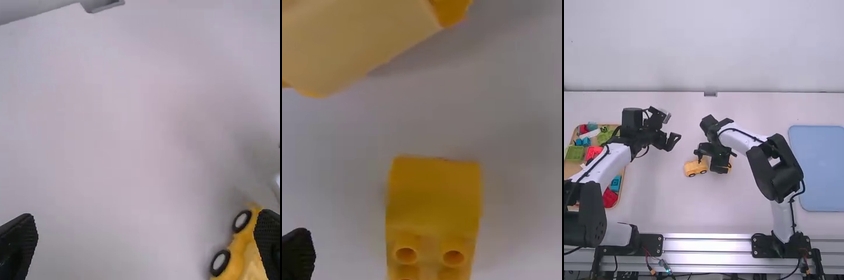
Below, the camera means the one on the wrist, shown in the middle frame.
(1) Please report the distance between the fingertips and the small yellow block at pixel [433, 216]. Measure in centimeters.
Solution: 1.3 cm
